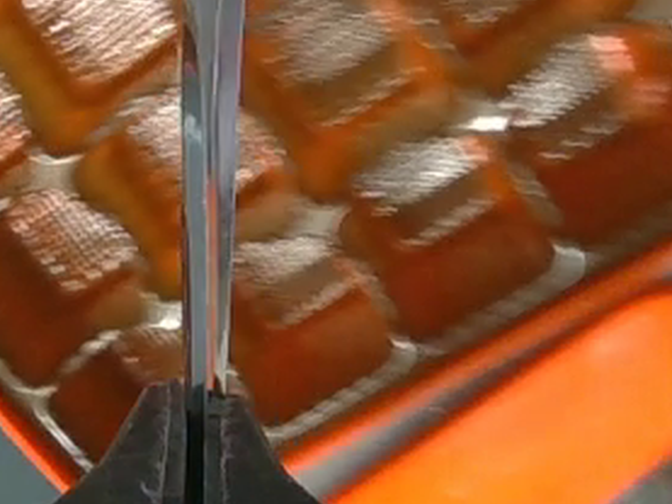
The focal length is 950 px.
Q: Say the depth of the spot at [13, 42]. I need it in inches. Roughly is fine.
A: 9 inches
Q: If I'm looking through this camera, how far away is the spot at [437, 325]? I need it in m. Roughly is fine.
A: 0.23 metres
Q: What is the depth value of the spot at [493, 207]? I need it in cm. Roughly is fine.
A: 25 centimetres
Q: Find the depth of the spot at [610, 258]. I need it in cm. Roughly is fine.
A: 22 centimetres
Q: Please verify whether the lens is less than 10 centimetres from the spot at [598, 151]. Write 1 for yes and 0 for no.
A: 0
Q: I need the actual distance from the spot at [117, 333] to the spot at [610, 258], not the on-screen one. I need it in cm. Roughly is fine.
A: 13 centimetres
